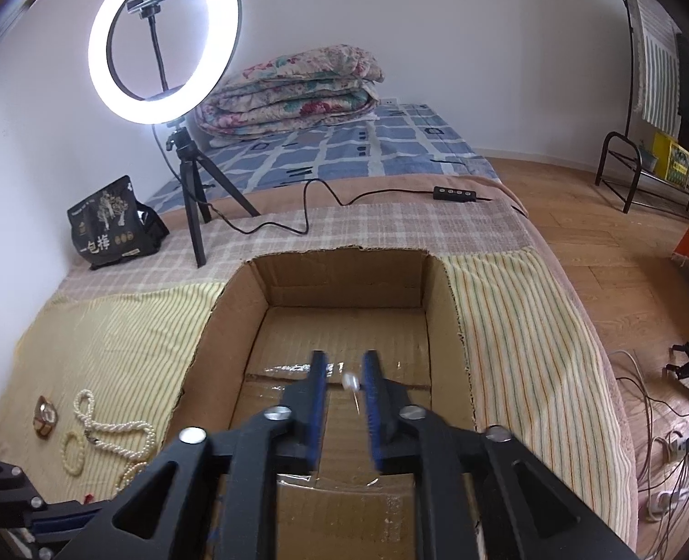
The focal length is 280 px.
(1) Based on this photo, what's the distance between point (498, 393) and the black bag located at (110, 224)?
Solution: about 621 millimetres
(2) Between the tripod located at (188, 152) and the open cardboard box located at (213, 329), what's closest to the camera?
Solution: the open cardboard box
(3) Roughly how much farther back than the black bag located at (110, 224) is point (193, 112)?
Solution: about 496 millimetres
